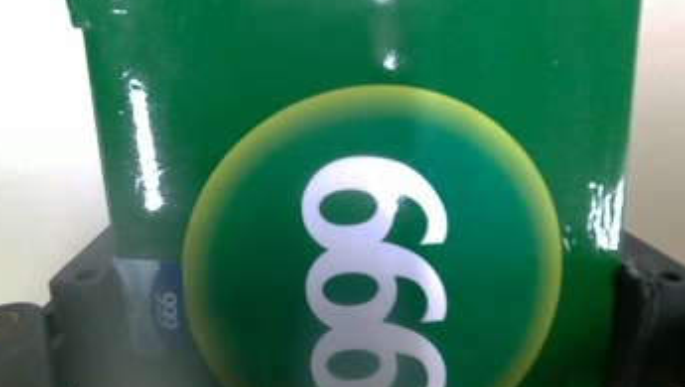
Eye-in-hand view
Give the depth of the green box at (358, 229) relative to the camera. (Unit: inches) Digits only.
2.6

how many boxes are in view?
Just one.

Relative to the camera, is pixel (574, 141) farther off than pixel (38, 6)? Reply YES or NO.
NO

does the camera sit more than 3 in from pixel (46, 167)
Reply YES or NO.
YES

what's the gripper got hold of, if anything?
It looks to be holding a shiny green box between its dark jaws.

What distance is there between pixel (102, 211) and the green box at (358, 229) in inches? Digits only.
5.3

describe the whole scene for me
A glossy green box fills most of the view, with a yellow-green ringed circle and large white characters printed sideways on its front. Dark gripper parts show at the lower left and right, and the background is plain and pale. Bright light reflects off the box in several places.

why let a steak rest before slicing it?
Resting helps the meat hold on to its juices, so less runs out when you cut it.

